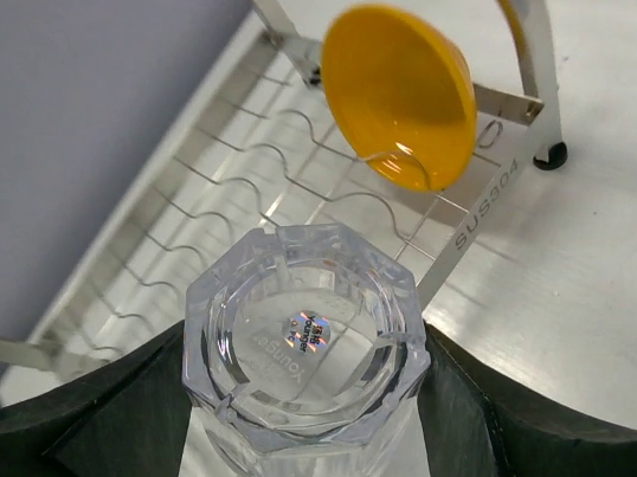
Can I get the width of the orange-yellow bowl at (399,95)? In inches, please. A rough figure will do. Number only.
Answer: 5
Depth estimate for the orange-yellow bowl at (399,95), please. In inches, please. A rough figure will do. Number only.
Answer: 13
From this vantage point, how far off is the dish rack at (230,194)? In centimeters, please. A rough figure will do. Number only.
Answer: 49
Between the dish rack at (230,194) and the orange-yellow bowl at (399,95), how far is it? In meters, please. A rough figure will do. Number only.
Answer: 0.23
